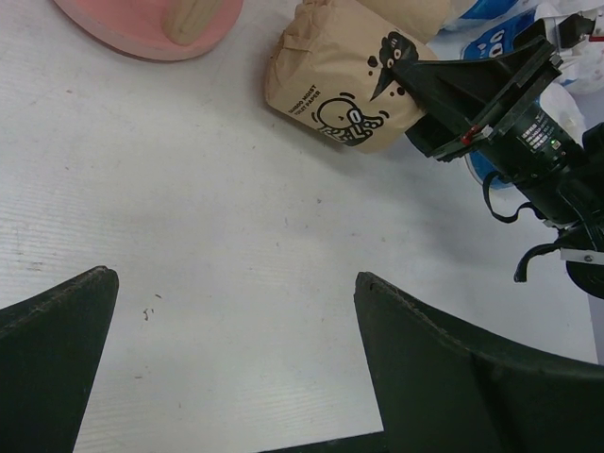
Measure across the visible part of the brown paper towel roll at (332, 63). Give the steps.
Actual size: about 13.7 cm
Edges: (281, 36), (423, 113)
Apparent size = sqrt((423 - 281)^2 + (113 - 36)^2) = 162 px
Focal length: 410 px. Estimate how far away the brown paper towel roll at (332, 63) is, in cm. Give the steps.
Distance from the camera = focal length * actual size / apparent size = 410 * 13.7 / 162 = 34.7 cm
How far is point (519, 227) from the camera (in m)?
0.59
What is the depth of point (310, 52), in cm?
31.8
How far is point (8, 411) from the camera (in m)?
0.08
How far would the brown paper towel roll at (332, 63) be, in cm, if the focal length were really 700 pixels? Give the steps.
Distance from the camera = focal length * actual size / apparent size = 700 * 13.7 / 162 = 59.2 cm
